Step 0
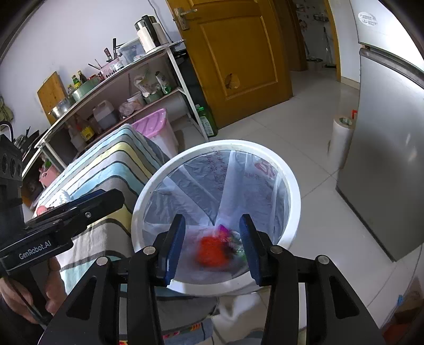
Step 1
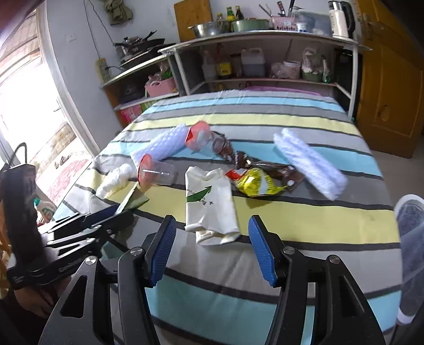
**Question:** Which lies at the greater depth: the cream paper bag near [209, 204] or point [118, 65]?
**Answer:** point [118, 65]

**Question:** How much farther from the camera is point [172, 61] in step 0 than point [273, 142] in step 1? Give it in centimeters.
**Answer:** 49.7 cm

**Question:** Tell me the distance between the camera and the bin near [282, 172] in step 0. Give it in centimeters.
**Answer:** 20.0 cm

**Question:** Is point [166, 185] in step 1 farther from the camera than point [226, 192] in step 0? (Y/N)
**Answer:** N

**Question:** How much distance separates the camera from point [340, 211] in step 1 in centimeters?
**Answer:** 13.1 cm

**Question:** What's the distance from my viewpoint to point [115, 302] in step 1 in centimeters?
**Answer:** 11.0 cm

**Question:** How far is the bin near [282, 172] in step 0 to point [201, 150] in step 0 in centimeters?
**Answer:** 15.1 cm

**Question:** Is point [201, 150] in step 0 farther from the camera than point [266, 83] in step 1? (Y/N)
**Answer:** N

